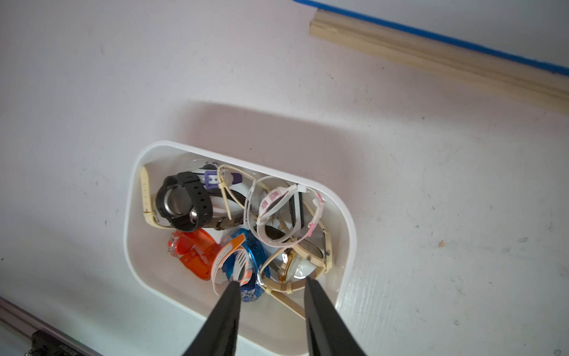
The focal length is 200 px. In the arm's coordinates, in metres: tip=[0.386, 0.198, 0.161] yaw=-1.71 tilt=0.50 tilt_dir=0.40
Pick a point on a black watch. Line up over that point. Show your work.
Black watch: at (182, 197)
Where the gripper would land: (305, 232)
Error right in the picture ≈ -0.148 m
Error up in the picture ≈ 0.022 m
Picture right, in the arm's axes = (cos(yaw), sin(yaw)) = (cos(-1.71), sin(-1.71)) = (-0.139, -0.990)
Picture up, in the arm's axes = (-sin(yaw), cos(yaw)) = (0.990, -0.139)
Move = error right × picture right + error up × picture up = -0.148 × (-0.139, -0.990) + 0.022 × (0.990, -0.139) = (0.042, 0.143) m
Target = tip + move = (0.386, 0.198) + (0.042, 0.143) = (0.428, 0.341) m
Distance to move = √(0.042² + 0.143²) = 0.149 m
Lined up to begin with (within 0.02 m)? 0.149 ≥ 0.02, so no
